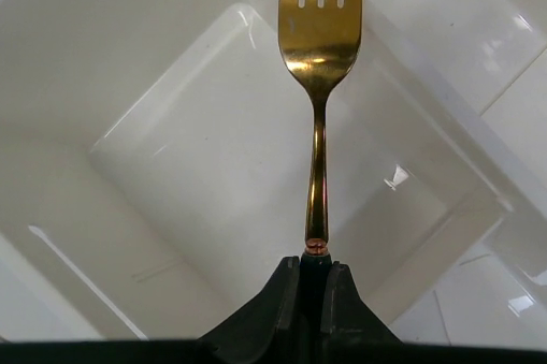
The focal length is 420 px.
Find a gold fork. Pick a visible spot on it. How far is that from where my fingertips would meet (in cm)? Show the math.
Where the fingertips would meet: at (313, 272), depth ≈ 14.9 cm
Gold fork: at (317, 35), depth ≈ 11.6 cm
Ahead = object depth − fingertip depth = 11.6 − 14.9 = -3.3 cm
Right of the fingertips ≈ 0.2 cm
Down from the fingertips ≈ -6.9 cm
Distance = √(ahead² + right² + down²) = √((-3.3)² + 0.2² + (-6.9)²) = 7.7 cm
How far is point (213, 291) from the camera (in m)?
0.223
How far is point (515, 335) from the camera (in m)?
0.230
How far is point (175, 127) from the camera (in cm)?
22.1
